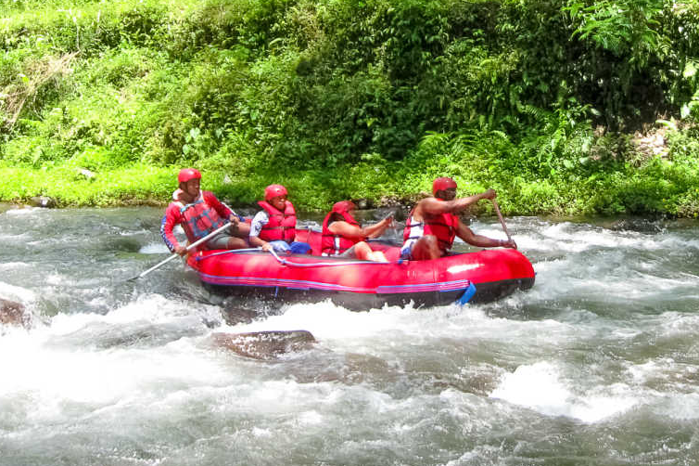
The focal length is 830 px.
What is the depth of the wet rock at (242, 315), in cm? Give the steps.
Edge pixels: (222, 314), (265, 309)
Real span ≈ 37.2 cm
Span in pixels = √((265 − 222)² + (314 − 309)²) = 43 px
Depth = focal length × real span / span in pixels = 830 × 37.2 / 43 = 718.0 cm
